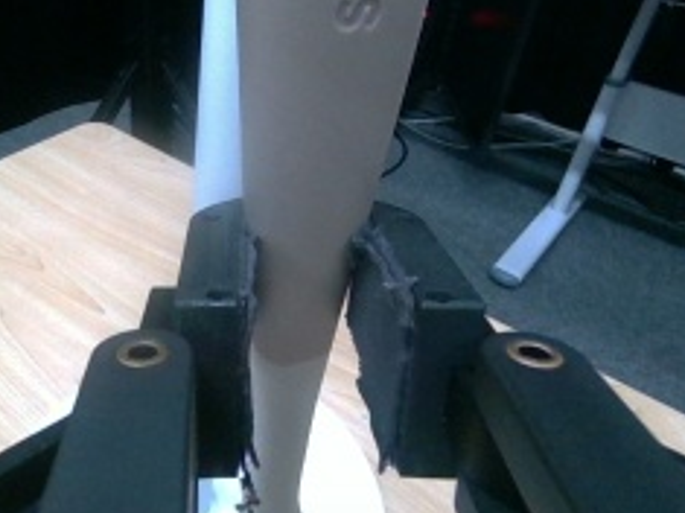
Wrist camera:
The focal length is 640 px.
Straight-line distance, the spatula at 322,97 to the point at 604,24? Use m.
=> 2.1
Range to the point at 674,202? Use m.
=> 2.0
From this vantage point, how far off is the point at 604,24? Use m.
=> 2.0
